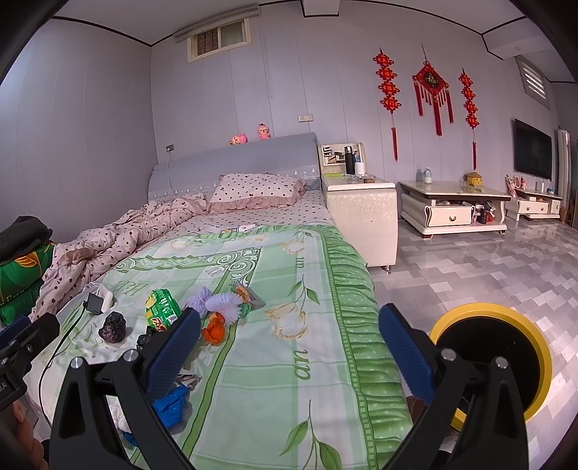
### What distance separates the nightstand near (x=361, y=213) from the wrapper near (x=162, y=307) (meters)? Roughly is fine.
about 1.20 m

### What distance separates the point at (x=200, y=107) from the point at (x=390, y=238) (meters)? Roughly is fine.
about 2.50 m

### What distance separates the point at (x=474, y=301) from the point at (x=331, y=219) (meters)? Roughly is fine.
about 1.04 m

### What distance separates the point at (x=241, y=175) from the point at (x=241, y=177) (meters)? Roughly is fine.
about 0.06 m

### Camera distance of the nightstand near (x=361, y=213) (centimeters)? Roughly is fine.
about 132 cm

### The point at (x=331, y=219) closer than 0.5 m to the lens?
no

